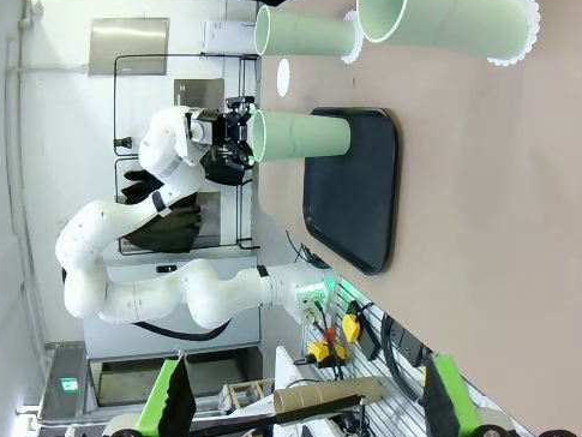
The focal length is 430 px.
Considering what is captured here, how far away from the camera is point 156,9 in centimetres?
381.2

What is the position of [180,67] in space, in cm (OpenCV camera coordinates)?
(-109.6, -150.8, 405.3)

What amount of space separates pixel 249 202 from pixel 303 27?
12.788ft

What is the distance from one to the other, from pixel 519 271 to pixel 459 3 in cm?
27.1

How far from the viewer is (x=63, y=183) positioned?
13.073 feet

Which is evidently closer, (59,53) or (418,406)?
(418,406)

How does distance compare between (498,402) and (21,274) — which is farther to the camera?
(21,274)

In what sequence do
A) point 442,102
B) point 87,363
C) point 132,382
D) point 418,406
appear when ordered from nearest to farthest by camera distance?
point 442,102 → point 418,406 → point 87,363 → point 132,382

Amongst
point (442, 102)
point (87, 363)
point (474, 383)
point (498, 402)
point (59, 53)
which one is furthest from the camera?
point (87, 363)

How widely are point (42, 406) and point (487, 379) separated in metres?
4.493

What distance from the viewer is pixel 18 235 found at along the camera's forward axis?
377.3 centimetres

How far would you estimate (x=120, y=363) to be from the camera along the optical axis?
5066mm

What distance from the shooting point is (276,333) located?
4144mm

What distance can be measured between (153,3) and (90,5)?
0.631 metres

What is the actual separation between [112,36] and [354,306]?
12.680 ft

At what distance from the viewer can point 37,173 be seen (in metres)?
3.870

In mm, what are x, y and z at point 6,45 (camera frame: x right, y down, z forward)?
(-2551, -1601, 3090)

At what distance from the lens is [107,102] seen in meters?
3.912

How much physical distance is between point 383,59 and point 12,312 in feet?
13.494

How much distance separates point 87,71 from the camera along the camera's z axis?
375.7 centimetres

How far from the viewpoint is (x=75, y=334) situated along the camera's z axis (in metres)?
4.416

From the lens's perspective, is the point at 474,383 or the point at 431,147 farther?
the point at 431,147

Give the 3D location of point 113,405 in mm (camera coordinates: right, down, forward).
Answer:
(-2301, 2368, 4887)
